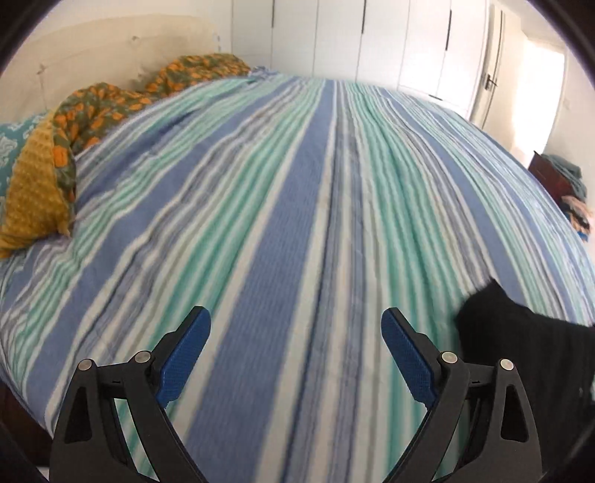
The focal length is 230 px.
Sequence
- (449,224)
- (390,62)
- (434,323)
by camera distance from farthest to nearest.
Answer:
1. (390,62)
2. (449,224)
3. (434,323)

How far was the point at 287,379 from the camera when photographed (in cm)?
16.7

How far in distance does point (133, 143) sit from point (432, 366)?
624 mm

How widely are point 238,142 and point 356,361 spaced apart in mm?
490

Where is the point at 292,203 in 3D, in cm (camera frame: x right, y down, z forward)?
(-0.3, -6.4, 33.7)

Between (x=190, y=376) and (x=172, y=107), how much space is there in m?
0.722

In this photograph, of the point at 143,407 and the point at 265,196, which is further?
the point at 265,196

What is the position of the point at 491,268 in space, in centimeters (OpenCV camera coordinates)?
(30.3, 3.4, 25.7)

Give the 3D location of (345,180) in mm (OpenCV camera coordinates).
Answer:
(90, -118, 390)

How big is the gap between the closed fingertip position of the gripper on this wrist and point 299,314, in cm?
8.7

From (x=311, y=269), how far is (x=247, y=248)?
82mm

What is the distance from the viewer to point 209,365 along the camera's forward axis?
6.70 inches

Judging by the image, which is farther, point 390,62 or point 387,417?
point 390,62

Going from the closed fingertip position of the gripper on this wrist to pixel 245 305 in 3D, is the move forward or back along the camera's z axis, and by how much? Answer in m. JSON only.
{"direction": "forward", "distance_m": 0.086}

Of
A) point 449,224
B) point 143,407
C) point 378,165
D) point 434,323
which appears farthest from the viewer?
point 378,165

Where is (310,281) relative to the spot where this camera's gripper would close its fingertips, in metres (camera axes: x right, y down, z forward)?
(0.017, 0.002, 0.111)

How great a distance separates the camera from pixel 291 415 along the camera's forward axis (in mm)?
143

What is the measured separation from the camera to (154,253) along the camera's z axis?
26.3 centimetres

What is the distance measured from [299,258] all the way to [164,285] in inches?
6.37

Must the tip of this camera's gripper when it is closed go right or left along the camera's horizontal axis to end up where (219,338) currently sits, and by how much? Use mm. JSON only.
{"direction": "left", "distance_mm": 69}

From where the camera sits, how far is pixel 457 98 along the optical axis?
4.885 ft

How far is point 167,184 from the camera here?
37.1 centimetres

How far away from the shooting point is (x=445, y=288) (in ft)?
0.776

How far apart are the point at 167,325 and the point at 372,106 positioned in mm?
1090

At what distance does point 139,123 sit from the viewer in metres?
0.448

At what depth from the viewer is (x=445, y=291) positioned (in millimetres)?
235

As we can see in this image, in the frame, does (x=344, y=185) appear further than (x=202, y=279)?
Yes
